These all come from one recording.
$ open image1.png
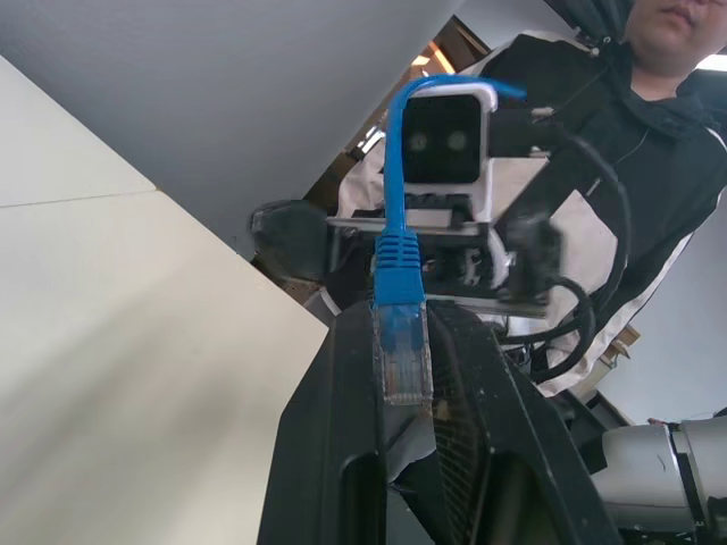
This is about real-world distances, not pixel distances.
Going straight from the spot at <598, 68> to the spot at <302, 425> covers 91 cm.
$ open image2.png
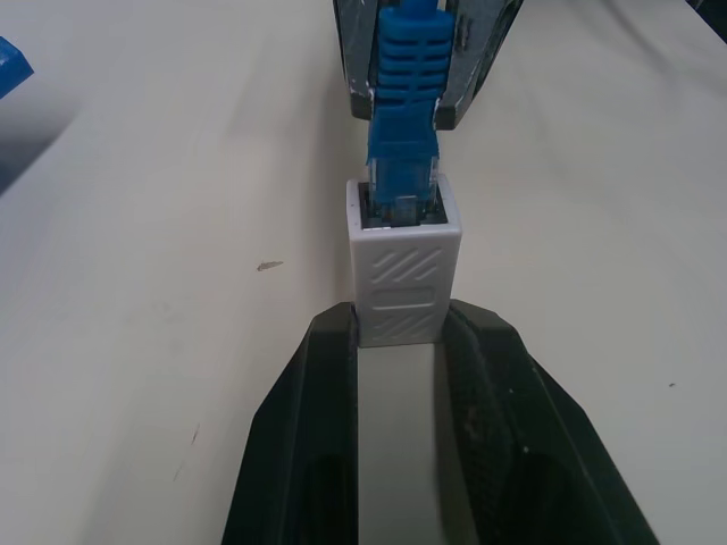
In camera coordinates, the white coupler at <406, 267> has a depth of 9 cm.
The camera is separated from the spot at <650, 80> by 18 cm.
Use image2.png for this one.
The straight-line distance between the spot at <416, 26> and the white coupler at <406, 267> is 4 cm.
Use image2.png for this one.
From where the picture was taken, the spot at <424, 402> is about 9 cm away.
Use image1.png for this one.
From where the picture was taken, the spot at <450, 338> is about 8 cm away.
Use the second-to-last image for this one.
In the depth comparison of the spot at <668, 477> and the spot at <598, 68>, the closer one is the spot at <668, 477>.
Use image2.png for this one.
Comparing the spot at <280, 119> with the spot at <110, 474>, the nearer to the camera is the spot at <110, 474>.
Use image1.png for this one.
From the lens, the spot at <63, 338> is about 32 cm away.
